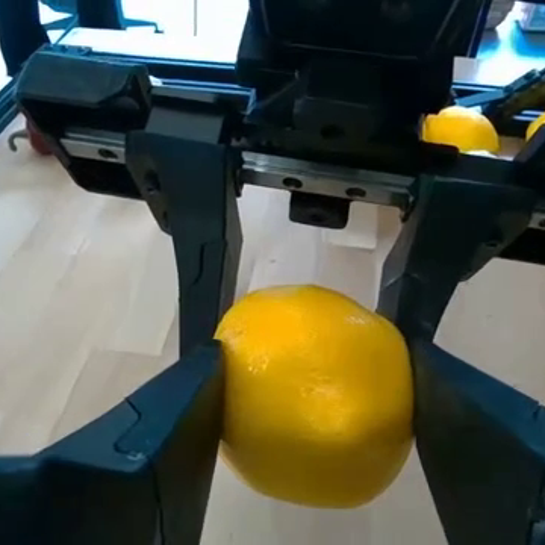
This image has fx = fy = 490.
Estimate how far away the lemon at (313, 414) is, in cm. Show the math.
True size ≈ 4.5 cm
Opposite edges: (313, 285), (313, 506)
Size in pixels = 506 - 285 = 221 px
Distance from the camera = focal length * true size / size in pixels = 490 * 4.5 / 221 = 10.0 cm
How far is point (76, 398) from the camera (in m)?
0.304
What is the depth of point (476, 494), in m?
0.073
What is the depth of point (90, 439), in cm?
6.3
